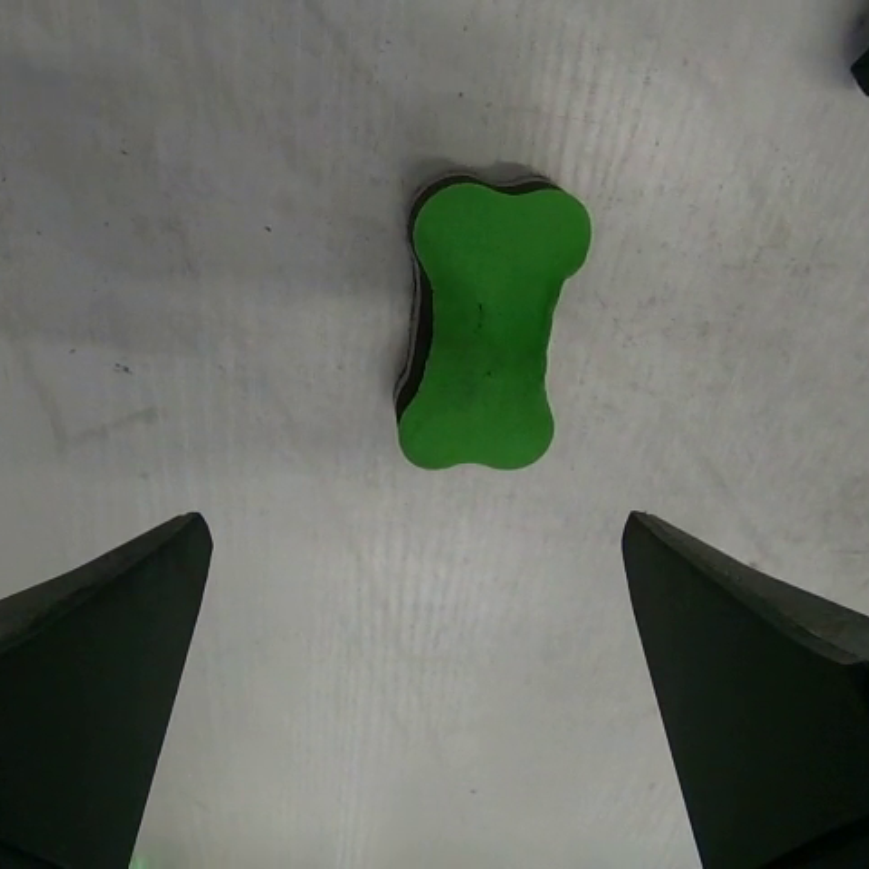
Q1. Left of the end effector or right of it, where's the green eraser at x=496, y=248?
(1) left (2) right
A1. 2

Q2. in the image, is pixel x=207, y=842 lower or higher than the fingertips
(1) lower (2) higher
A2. 1

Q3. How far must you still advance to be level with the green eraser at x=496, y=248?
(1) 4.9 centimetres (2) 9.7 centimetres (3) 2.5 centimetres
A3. 1

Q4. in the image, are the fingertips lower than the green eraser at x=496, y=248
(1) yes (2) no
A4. 1

